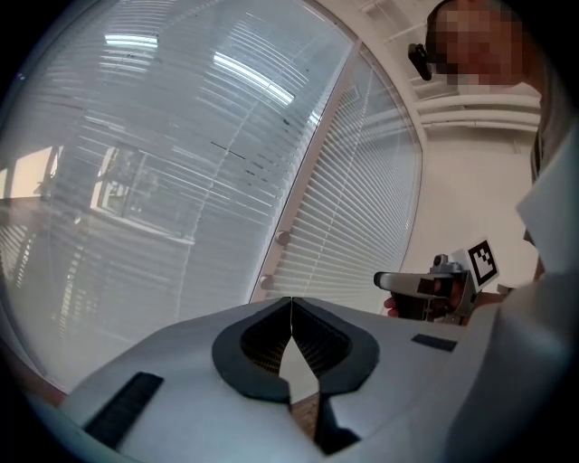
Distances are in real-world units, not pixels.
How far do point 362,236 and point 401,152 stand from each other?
2.118 ft

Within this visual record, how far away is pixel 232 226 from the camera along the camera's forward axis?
261 millimetres

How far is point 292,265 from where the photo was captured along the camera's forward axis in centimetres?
36.0

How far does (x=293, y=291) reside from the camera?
379mm

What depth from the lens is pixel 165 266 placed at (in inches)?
8.01

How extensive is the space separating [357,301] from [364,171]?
61.4 cm

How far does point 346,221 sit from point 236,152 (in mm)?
379

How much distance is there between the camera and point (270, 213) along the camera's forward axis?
29.7cm

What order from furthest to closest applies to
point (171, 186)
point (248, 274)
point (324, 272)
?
point (324, 272), point (248, 274), point (171, 186)

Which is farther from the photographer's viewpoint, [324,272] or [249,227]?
[324,272]

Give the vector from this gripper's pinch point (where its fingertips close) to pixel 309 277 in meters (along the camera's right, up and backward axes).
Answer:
(0.053, -0.088, -0.291)

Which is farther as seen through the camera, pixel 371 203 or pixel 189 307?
pixel 371 203

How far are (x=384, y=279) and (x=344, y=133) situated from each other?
44.3 cm

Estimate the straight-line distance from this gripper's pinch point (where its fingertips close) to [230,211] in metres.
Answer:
0.211

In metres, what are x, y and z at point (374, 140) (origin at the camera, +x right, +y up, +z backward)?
(0.359, 0.385, -0.465)

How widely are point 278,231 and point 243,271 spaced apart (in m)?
0.119

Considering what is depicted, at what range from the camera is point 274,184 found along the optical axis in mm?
289

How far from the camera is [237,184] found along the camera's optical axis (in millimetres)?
251

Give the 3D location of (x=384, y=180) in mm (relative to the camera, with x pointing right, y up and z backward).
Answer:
(450, 238, -548)

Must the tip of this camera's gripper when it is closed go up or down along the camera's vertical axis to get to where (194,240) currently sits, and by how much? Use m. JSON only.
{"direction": "up", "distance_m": 0.036}

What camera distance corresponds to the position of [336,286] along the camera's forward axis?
482 millimetres

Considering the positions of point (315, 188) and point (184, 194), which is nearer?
point (184, 194)

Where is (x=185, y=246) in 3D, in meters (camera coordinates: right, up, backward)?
(-0.195, -0.030, -0.220)

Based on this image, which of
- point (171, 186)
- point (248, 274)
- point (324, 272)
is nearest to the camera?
point (171, 186)

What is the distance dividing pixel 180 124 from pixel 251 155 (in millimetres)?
153

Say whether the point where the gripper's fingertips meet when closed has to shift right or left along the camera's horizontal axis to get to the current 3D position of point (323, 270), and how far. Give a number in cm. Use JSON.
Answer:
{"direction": "right", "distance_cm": 10.2}

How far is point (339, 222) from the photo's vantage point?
1.402 ft
